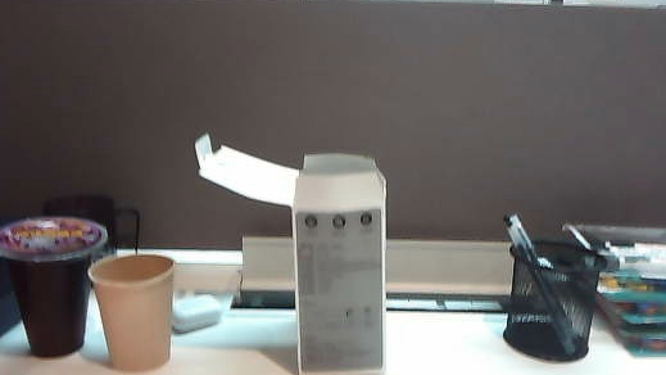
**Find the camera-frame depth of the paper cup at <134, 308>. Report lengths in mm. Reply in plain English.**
The camera sees the paper cup at <134, 308> at a depth of 509 mm.

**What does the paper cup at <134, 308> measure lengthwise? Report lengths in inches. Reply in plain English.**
In the real world, the longest dimension of the paper cup at <134, 308> is about 4.2 in.

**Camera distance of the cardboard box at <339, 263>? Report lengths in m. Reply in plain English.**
Along the camera's viewing axis, the cardboard box at <339, 263> is 0.495 m out.

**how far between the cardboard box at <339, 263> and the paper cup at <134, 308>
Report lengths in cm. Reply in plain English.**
Measured in 3D, the distance from the cardboard box at <339, 263> to the paper cup at <134, 308> is 18.4 cm.

